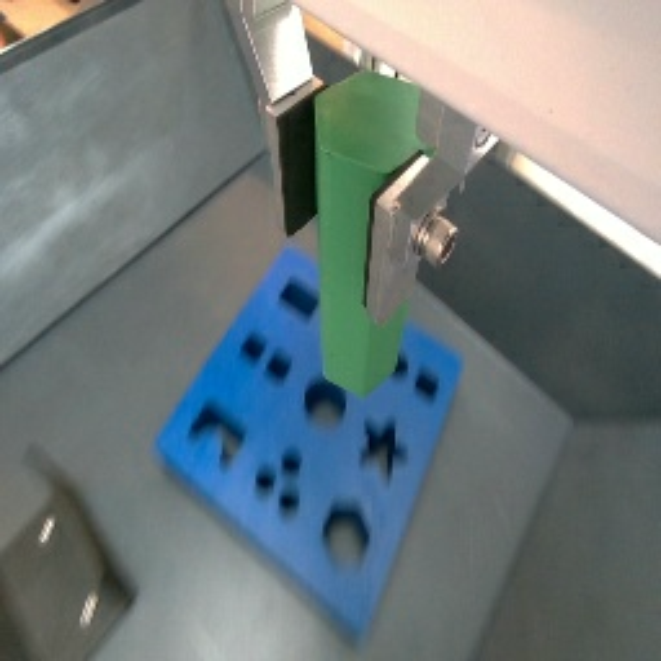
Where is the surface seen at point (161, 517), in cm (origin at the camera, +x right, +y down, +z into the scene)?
(-16.2, 14.1, 40.1)

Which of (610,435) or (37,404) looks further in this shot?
(37,404)

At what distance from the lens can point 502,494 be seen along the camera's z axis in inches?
16.45

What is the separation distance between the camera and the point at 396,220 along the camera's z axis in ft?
0.334

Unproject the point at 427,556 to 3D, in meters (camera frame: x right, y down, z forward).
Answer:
(0.102, 0.166, 0.392)

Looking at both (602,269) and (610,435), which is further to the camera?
(610,435)

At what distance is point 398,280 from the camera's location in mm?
119

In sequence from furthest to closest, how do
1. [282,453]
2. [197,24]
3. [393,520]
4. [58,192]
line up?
[197,24] > [58,192] > [282,453] > [393,520]

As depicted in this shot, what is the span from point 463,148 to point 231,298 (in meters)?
0.447

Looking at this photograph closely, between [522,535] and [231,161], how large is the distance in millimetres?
523

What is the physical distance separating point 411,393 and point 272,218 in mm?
286

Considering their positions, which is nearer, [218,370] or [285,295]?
[218,370]

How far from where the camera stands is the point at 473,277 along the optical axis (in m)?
0.475

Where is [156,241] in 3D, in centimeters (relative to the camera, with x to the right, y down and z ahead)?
(-22.9, -9.2, 55.1)

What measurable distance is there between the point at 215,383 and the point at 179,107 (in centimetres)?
32.8

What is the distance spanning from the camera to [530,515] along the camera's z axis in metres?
0.409

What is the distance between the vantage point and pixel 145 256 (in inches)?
21.22

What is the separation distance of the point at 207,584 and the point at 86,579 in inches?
4.38

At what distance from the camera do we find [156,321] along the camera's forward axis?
497 millimetres

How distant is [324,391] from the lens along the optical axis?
1.422 feet

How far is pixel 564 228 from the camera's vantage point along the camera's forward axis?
39.2 centimetres

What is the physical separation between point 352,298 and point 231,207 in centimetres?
47.3

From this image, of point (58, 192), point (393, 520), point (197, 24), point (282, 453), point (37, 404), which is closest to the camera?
point (393, 520)
